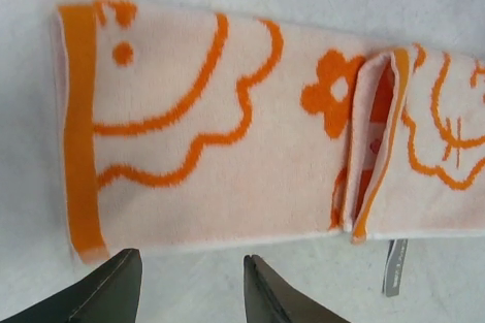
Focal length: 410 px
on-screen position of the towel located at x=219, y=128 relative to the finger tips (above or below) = above
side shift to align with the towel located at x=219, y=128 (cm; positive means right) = +1.2
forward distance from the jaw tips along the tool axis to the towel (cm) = 9.0
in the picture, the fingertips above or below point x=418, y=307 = above
